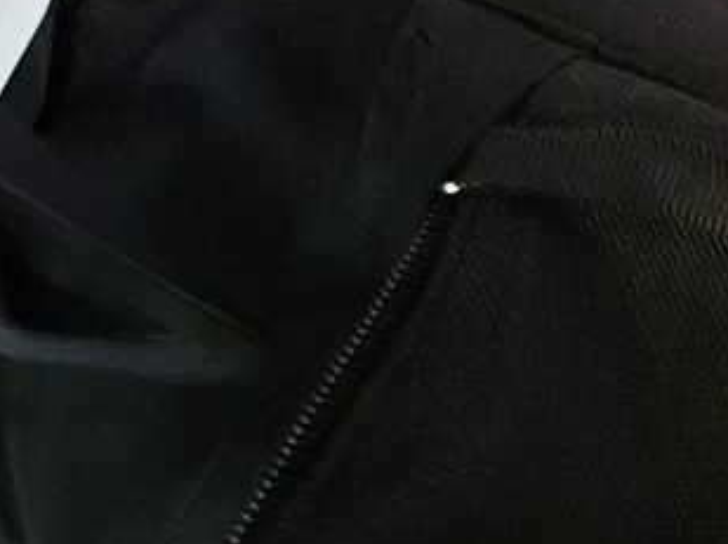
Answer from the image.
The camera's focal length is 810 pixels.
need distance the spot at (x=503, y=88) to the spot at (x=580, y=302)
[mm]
I'd say 39mm.
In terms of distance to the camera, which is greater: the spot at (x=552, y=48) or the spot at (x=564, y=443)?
The spot at (x=552, y=48) is deeper.
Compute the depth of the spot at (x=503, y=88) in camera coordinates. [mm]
131mm.
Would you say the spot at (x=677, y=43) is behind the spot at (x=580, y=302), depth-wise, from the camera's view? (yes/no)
yes
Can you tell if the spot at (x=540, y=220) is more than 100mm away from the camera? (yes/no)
yes
